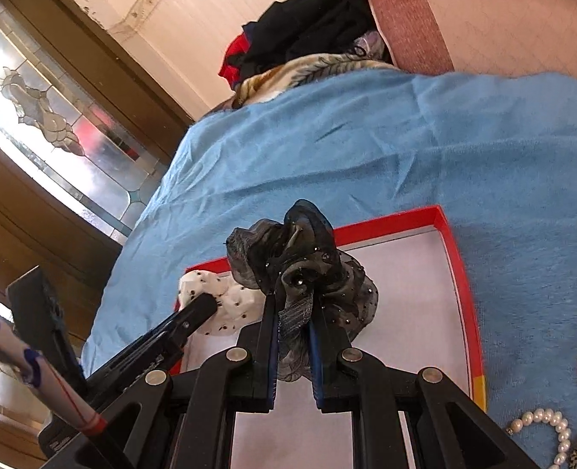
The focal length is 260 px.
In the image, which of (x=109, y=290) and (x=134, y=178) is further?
(x=134, y=178)

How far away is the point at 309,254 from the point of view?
0.112 meters

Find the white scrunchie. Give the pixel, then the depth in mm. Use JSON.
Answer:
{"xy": [230, 299], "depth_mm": 200}

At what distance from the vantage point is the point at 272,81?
1.572 feet

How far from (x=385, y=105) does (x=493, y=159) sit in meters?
0.183

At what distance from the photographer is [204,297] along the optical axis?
0.192m

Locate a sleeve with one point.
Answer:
(16, 363)

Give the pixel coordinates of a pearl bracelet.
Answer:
(550,432)

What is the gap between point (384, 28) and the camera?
1.097 feet

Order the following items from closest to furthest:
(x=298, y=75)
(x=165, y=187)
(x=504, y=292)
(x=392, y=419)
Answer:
(x=392, y=419) → (x=504, y=292) → (x=298, y=75) → (x=165, y=187)

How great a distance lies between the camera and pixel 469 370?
0.119 m

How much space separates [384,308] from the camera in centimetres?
17.9

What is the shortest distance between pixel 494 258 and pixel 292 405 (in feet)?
0.609

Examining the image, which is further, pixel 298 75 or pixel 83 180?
pixel 83 180

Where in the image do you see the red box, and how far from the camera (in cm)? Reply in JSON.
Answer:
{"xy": [456, 265], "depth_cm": 14.8}

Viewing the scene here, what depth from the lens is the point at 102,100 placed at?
27.18 inches

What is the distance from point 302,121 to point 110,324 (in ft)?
1.630

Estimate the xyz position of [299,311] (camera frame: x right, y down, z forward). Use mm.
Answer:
(5, 31, 102)

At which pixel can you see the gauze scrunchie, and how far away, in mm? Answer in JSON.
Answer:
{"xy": [307, 265], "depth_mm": 109}

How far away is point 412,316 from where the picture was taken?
164 mm

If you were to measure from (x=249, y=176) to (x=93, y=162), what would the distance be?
731 millimetres

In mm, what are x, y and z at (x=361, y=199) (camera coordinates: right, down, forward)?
(72, -35, 249)
